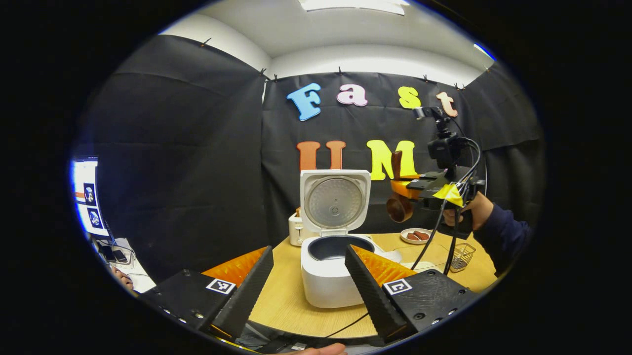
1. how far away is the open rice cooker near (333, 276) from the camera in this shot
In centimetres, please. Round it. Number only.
23
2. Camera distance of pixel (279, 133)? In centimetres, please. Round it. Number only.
105
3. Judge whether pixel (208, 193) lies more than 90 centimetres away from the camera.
no
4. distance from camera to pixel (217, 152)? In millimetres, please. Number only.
723
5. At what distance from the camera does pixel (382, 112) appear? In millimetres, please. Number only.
934
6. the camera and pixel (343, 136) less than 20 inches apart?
no
